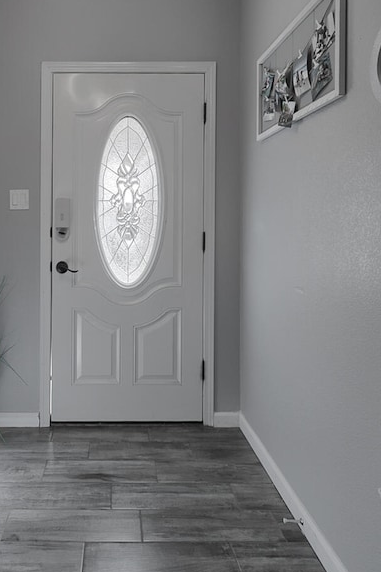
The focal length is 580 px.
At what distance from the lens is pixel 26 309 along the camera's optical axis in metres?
3.31

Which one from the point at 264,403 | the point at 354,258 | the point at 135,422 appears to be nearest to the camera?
the point at 354,258

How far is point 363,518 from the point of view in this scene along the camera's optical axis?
1.79m

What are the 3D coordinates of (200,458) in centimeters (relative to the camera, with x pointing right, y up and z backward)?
(4, -85, -299)

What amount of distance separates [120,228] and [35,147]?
68 centimetres

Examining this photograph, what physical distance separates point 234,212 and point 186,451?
1.35m

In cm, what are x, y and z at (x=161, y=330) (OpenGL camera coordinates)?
(-17, -25, -341)

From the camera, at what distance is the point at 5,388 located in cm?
334

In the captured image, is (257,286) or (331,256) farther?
(257,286)

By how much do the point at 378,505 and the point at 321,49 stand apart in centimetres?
144

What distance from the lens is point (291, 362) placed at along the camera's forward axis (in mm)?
2452

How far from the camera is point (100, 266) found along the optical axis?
3.32m

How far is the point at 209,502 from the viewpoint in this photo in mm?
2534

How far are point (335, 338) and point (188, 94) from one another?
1901 mm

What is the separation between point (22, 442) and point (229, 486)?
3.81 ft

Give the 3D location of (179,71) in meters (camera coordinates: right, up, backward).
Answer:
(-0.06, 1.25, -3.25)

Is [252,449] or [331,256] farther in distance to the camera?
[252,449]

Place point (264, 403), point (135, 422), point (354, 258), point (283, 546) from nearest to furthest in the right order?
point (354, 258), point (283, 546), point (264, 403), point (135, 422)

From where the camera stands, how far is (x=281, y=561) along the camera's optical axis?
2130 millimetres

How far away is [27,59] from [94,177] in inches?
30.9

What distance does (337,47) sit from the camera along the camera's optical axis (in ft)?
5.98

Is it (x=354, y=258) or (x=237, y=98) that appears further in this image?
(x=237, y=98)

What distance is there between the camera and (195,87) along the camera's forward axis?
129 inches
